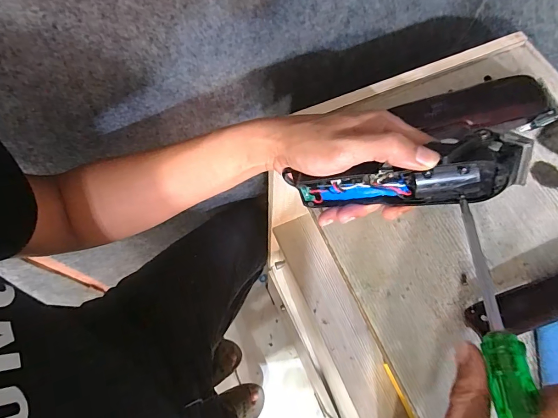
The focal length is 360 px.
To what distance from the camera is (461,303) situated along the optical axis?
0.306 m

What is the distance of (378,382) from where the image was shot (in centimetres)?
53.0

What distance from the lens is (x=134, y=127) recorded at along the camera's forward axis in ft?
1.561

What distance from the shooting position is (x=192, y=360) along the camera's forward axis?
58.4cm

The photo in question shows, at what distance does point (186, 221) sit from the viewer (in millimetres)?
798

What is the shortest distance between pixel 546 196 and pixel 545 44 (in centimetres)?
20.1

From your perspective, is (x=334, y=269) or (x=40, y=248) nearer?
(x=40, y=248)

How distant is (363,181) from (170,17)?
25.6 centimetres

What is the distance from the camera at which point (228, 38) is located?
414 millimetres

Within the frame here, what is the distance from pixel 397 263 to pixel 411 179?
79 mm

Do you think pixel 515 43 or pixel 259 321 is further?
pixel 259 321

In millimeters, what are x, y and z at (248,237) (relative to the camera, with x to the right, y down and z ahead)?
(-63, 59, 747)

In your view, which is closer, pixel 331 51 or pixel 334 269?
pixel 331 51

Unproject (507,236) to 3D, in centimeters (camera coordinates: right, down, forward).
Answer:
(19.9, 2.4, 32.8)

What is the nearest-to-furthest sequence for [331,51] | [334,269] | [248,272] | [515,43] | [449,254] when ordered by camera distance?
[449,254]
[515,43]
[331,51]
[334,269]
[248,272]

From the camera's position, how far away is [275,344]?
1126 millimetres

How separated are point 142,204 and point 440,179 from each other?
272 millimetres

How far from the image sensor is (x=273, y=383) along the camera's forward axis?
1070mm

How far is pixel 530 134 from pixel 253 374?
982 mm

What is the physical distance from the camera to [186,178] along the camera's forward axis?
1.145ft

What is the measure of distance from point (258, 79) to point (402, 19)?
0.228 meters

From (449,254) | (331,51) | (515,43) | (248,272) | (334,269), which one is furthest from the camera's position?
(248,272)

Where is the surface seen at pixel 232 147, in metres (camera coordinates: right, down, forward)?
(-0.041, -0.055, 0.323)
